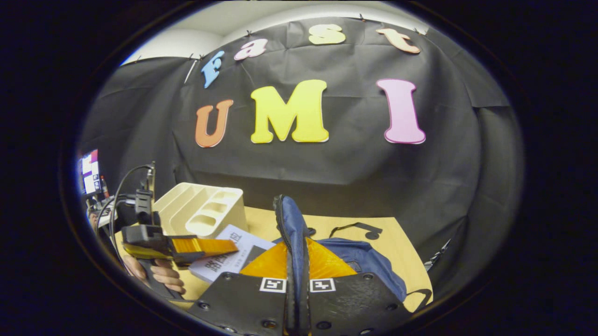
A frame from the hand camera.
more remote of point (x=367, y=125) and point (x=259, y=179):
point (x=259, y=179)
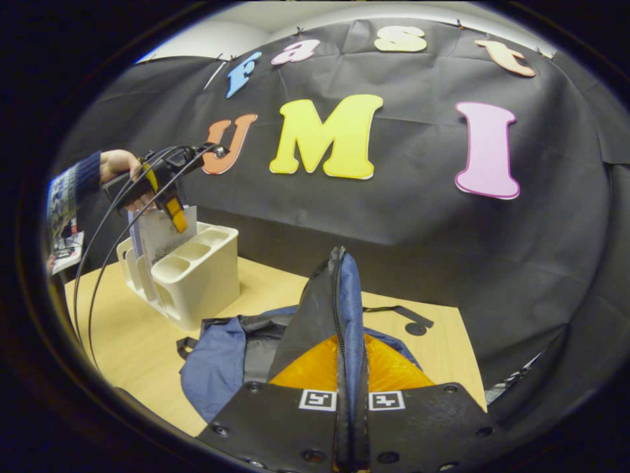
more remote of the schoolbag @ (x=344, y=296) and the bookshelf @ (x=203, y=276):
the bookshelf
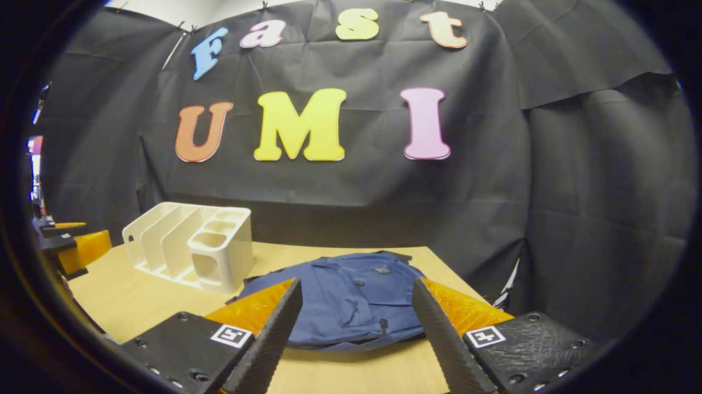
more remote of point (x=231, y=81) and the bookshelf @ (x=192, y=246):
point (x=231, y=81)
